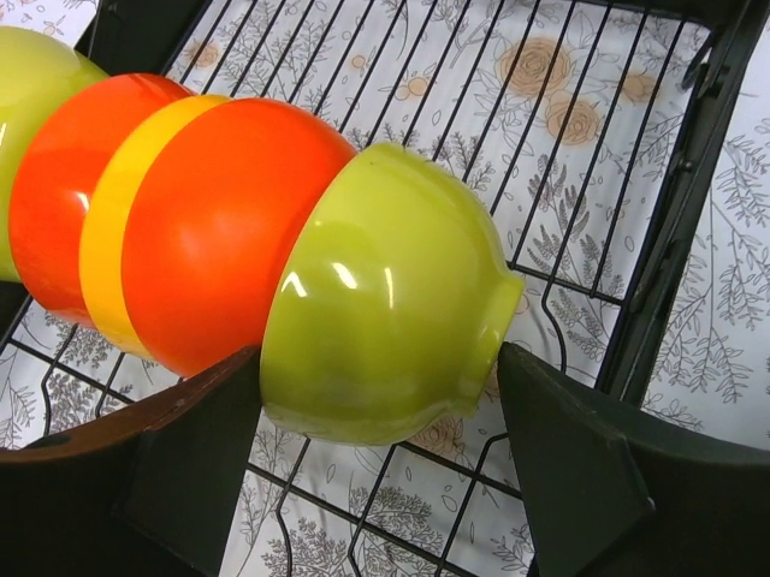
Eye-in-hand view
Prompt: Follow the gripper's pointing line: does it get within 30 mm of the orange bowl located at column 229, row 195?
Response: No.

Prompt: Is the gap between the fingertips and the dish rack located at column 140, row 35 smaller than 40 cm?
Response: Yes.

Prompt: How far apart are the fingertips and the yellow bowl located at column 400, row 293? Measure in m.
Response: 0.034 m.

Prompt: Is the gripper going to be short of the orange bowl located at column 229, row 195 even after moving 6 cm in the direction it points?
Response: No.

